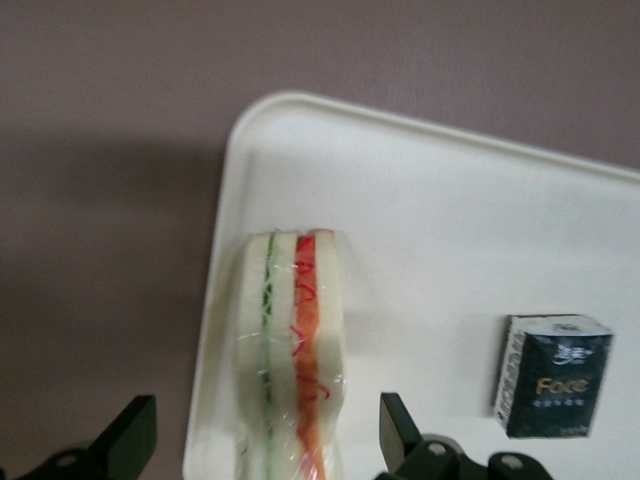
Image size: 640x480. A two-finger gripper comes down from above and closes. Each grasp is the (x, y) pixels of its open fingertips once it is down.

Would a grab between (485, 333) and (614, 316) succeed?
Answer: Yes

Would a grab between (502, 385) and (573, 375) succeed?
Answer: No

